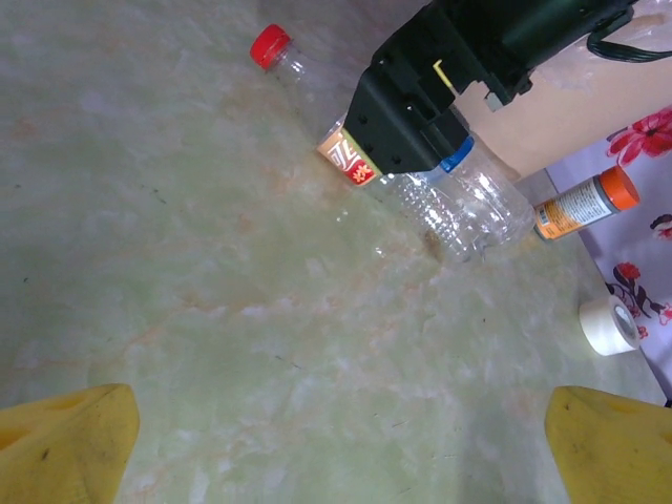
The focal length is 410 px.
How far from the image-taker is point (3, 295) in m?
0.173

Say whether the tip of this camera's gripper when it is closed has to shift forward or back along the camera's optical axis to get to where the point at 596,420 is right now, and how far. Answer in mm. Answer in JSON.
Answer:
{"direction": "back", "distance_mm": 18}

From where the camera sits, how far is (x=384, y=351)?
0.290 metres

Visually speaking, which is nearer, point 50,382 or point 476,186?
point 50,382

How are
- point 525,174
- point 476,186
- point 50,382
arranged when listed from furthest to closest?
point 525,174, point 476,186, point 50,382

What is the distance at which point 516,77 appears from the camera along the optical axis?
0.673 ft

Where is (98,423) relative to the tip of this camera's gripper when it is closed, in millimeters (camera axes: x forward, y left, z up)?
(-14, 48, -4)

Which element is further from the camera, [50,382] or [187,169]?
[187,169]

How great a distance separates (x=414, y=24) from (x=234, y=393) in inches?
7.95

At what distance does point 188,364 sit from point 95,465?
0.131 meters

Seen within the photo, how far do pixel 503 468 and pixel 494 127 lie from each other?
29.9 cm

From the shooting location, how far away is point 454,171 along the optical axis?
368mm

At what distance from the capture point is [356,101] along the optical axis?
0.699ft

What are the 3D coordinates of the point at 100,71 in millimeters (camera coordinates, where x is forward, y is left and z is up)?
(245, 141, 108)

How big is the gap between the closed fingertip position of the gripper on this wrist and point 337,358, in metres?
0.173

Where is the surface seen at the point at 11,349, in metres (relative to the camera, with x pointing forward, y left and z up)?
(0.167, 0.133, -0.040)

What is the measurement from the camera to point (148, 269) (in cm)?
21.5

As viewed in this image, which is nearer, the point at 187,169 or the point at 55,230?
the point at 55,230

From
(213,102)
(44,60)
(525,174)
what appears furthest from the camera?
(525,174)

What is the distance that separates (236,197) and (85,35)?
0.435 ft

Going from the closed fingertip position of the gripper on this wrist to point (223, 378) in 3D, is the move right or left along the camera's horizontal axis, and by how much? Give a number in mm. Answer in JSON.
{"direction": "left", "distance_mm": 60}

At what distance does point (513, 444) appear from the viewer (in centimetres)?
33.3

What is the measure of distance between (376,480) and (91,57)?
0.305 m

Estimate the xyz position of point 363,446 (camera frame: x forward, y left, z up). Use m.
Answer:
(0.248, -0.017, -0.118)

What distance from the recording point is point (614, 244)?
0.639 m

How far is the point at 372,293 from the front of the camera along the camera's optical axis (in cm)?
30.6

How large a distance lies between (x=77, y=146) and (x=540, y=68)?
1.084 ft
